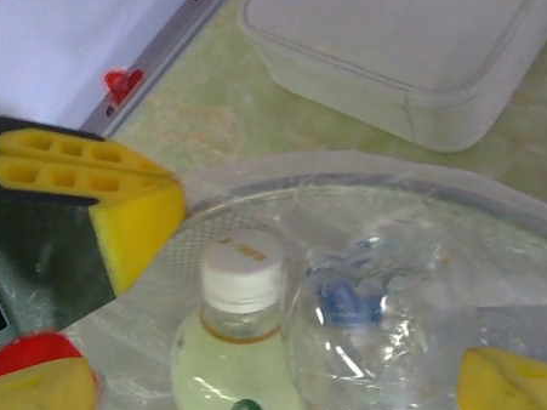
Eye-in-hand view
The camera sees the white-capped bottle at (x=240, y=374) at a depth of 6.7 inches.
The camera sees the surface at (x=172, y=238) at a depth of 7.1 inches.
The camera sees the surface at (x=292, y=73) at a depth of 18.4 inches.
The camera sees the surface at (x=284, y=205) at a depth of 6.5 inches.
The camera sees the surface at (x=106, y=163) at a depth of 6.4 inches.
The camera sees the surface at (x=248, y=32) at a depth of 17.9 inches.
